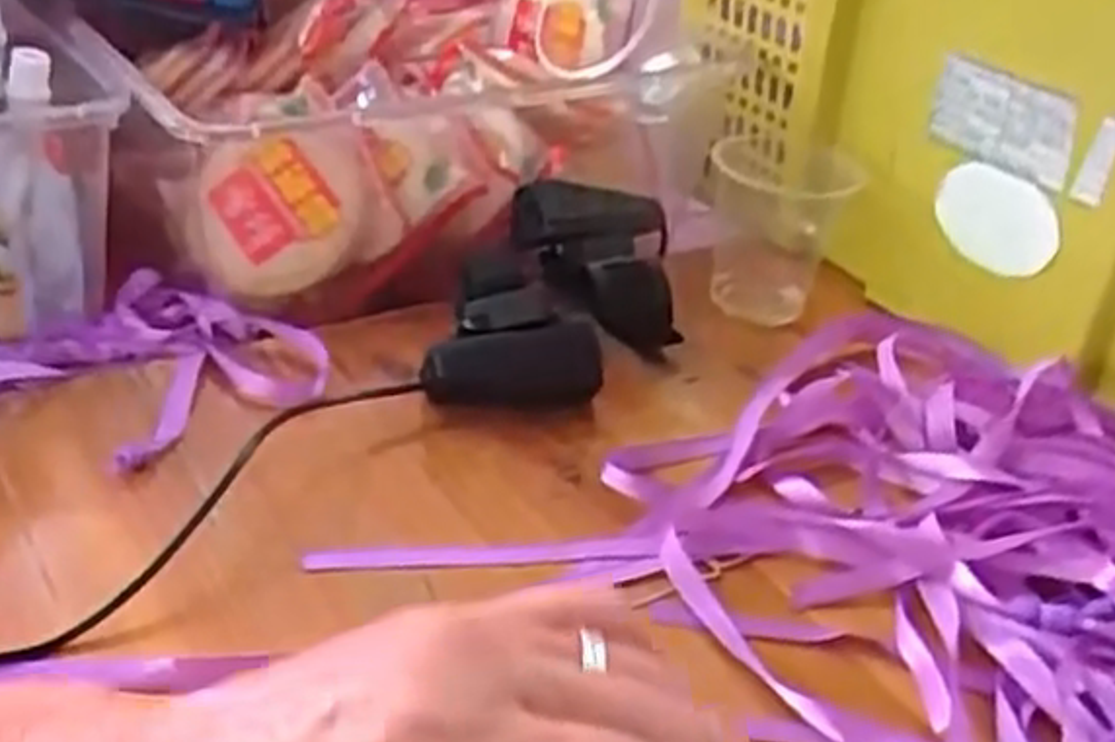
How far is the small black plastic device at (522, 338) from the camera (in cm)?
52.6
